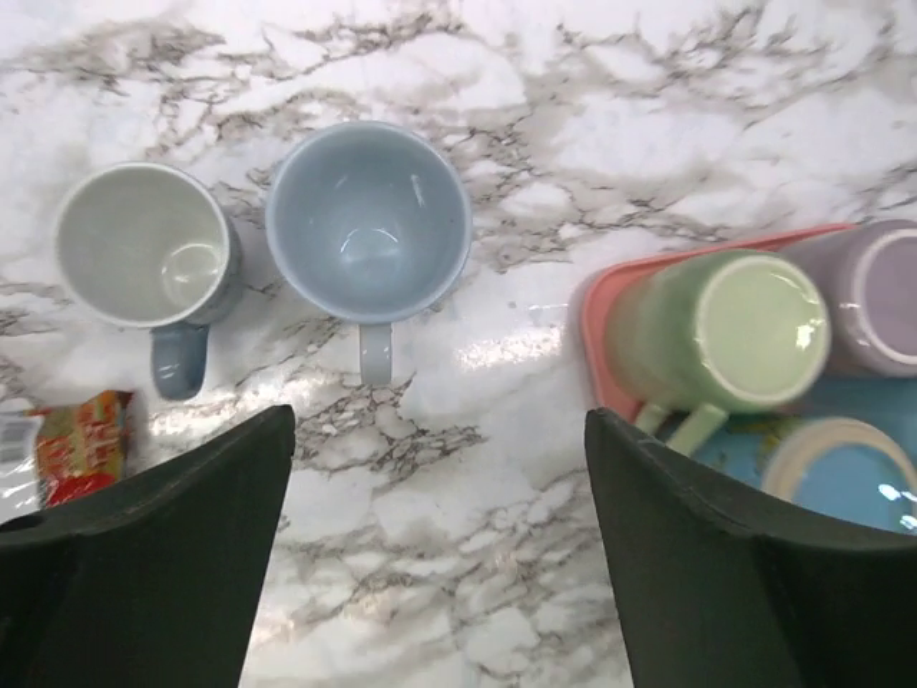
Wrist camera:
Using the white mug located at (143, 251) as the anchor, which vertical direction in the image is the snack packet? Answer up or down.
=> Down.
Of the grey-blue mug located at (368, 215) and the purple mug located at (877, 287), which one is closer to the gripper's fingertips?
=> The grey-blue mug.
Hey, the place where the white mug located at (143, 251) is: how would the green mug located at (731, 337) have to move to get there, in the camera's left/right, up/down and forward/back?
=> 292 mm to the left; 45 mm up; 22 mm forward.
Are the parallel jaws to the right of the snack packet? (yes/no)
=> Yes.
